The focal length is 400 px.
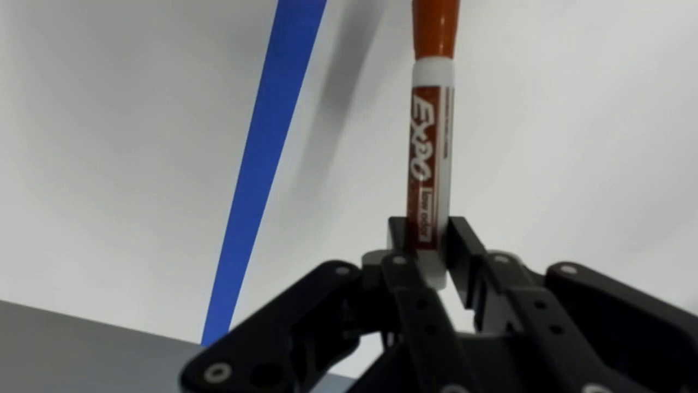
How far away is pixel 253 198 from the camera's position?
0.29 m

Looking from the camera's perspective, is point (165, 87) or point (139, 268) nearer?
point (165, 87)

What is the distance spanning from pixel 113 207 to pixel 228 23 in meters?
0.18

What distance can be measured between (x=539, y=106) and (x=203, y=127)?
212 mm

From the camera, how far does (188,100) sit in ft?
0.82

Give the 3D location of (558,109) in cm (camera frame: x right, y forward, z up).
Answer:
(12.6, 24.3, 5.4)

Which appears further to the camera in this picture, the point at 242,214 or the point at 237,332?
the point at 242,214

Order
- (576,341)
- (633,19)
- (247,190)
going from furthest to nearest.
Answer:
(247,190) → (633,19) → (576,341)

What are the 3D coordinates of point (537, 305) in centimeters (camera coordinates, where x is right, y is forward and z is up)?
(4.5, 9.7, -2.6)

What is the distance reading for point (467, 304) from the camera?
14.3 centimetres

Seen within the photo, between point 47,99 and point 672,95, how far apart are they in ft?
1.25

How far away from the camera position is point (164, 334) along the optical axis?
410 millimetres

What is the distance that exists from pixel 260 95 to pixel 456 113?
0.397 feet

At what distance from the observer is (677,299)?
0.34 m

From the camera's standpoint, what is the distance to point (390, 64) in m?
0.23

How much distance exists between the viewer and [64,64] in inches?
9.43

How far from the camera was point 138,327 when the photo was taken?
404 mm

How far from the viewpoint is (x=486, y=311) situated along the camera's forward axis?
125 mm

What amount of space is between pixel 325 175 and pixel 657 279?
28.6 centimetres

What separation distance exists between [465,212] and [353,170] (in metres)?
0.09

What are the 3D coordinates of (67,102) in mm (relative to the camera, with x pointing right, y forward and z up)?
(-180, 255, 61)

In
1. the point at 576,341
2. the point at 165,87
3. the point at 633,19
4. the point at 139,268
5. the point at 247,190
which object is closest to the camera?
the point at 576,341
